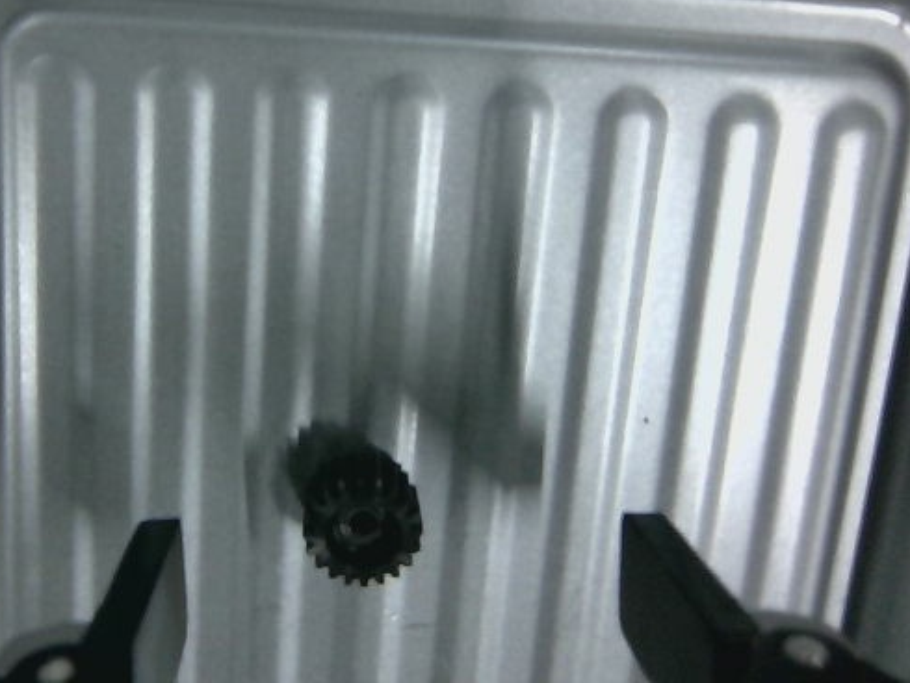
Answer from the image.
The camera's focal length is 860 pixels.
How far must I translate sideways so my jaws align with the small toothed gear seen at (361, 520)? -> Left: 0.7 cm.
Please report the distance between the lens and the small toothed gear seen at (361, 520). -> 15.6 cm.
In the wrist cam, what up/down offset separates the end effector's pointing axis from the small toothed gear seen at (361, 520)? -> Up: 0.7 cm.
